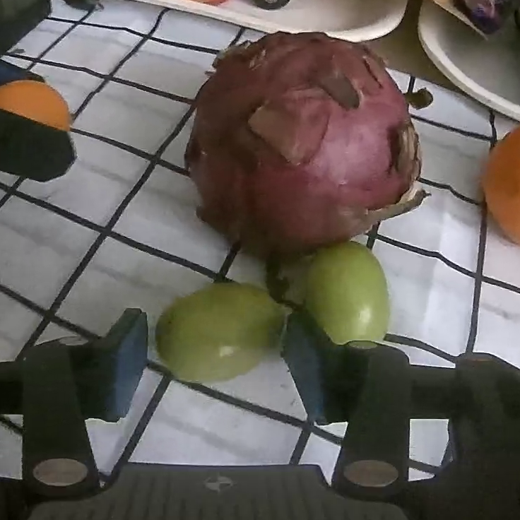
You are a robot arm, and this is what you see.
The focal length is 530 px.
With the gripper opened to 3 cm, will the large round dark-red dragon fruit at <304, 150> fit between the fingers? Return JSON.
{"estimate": false}
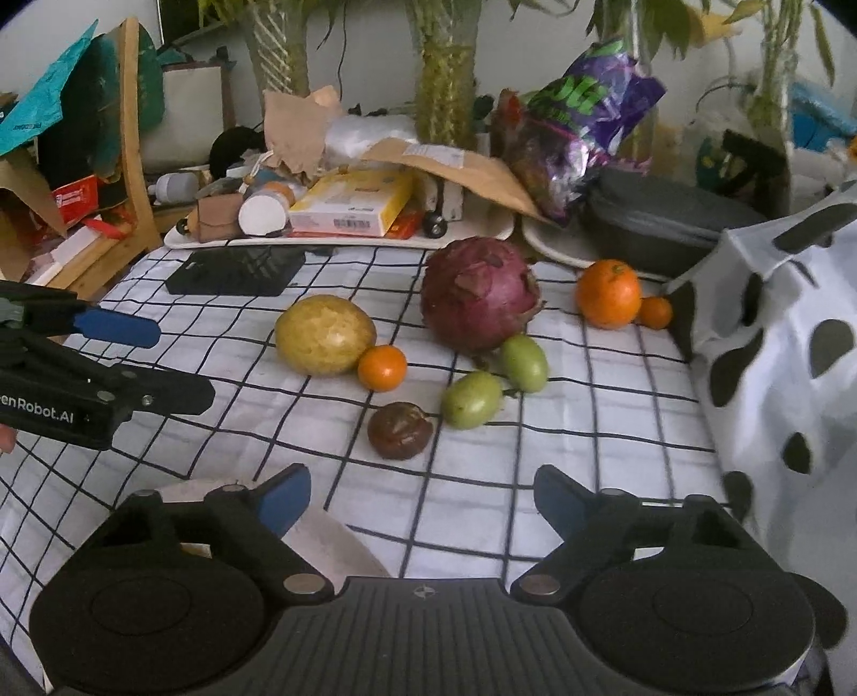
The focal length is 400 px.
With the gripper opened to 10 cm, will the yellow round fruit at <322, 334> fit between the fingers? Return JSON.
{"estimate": true}
